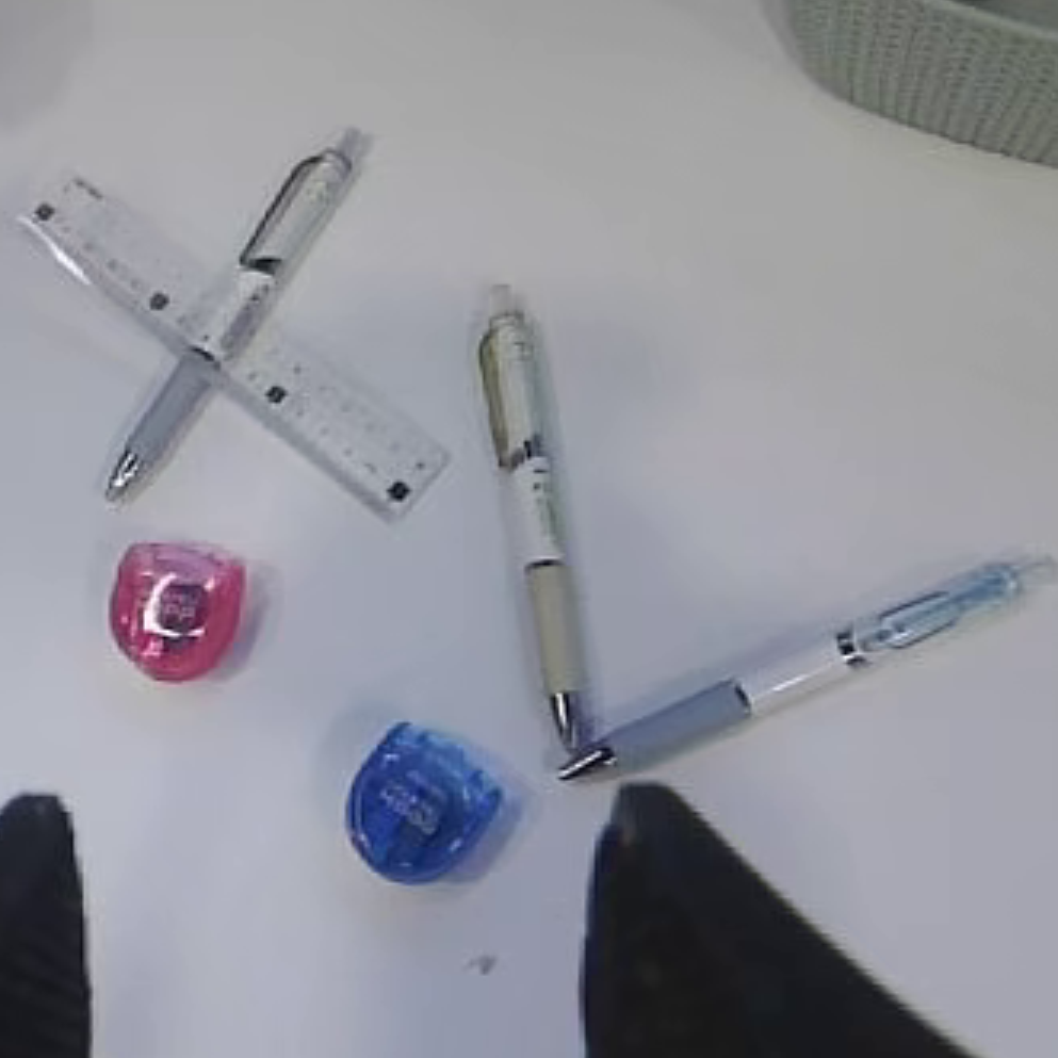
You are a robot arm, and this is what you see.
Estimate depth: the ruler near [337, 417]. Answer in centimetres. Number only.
49.2
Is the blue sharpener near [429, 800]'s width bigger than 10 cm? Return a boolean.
False
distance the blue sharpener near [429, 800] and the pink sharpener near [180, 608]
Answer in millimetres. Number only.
93
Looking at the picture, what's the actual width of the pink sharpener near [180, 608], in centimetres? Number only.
4.1
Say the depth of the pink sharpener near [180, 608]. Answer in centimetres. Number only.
46.0
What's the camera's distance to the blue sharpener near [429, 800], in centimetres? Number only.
43.0
